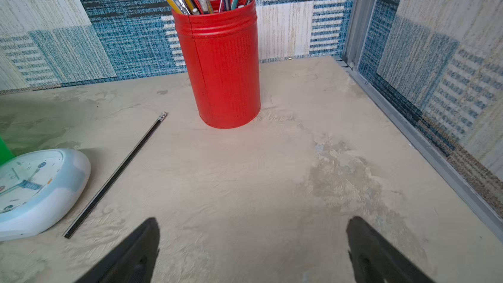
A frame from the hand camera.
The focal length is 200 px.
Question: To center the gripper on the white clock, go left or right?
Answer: Should be left.

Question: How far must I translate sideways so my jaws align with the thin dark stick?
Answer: 17.6 centimeters to the left, more or less.

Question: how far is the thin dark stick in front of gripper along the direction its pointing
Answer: Close to 14.8 centimeters.

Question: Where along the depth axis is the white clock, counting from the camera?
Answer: About 21.6 centimeters from the camera.

